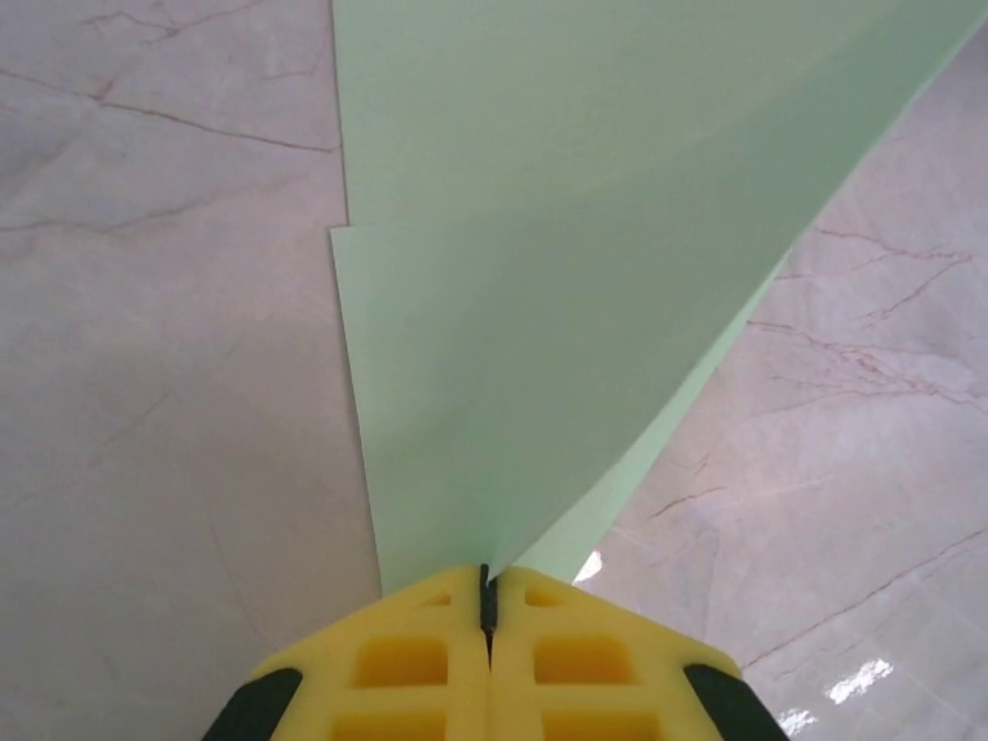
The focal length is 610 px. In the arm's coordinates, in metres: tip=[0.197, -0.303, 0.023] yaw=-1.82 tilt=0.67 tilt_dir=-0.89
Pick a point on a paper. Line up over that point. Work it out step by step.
Paper: pixel (556, 309)
Spot straight below the gripper: (470, 589)
Gap right in the picture ≈ 0.016 m
Gap up in the picture ≈ 0.047 m
Picture right, in the arm's axes = (cos(yaw), sin(yaw)) = (cos(-1.82), sin(-1.82)) = (-0.247, -0.969)
Picture up, in the arm's axes = (-sin(yaw), cos(yaw)) = (0.969, -0.247)
Move = gap right · picture right + gap up · picture up = 0.016 · (-0.247, -0.969) + 0.047 · (0.969, -0.247) = (0.042, -0.027) m
New position = tip + move = (0.197, -0.303) + (0.042, -0.027) = (0.239, -0.330) m
Distance to move = √(0.042² + (-0.027)²) = 0.050 m
Lined up to begin with (within 0.02 m)? 0.050 ≥ 0.02, so no
